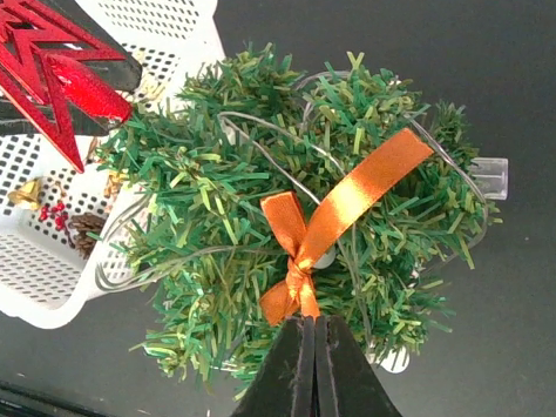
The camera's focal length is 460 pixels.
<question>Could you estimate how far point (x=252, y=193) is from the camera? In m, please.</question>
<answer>0.173 meters</answer>
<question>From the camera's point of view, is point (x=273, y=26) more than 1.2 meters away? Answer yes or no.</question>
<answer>No</answer>
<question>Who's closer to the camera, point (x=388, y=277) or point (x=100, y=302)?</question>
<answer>Point (x=388, y=277)</answer>
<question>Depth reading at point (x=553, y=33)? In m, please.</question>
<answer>0.389 meters</answer>
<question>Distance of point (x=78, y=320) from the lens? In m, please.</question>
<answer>0.516 meters</answer>
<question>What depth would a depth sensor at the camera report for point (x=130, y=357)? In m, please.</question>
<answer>0.481 meters</answer>
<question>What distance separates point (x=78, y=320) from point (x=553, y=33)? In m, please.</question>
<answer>0.556 meters</answer>
